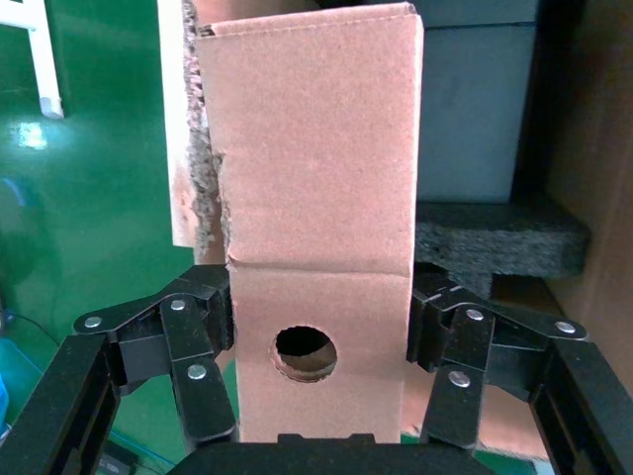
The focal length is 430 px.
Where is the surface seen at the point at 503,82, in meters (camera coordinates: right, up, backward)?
(0.185, 0.154, -0.444)

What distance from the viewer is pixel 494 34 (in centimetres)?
42.8

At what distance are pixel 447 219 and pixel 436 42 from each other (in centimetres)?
17.7

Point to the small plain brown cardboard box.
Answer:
(316, 228)

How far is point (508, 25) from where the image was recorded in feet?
1.38

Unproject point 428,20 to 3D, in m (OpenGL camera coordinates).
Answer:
(0.108, 0.211, -0.429)

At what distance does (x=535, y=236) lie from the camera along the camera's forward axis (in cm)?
39.7

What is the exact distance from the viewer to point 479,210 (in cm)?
46.5

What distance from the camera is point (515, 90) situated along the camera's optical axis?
1.462 feet

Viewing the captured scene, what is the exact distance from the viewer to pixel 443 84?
0.46m

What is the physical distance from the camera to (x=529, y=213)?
446 millimetres

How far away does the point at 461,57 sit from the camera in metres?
0.44
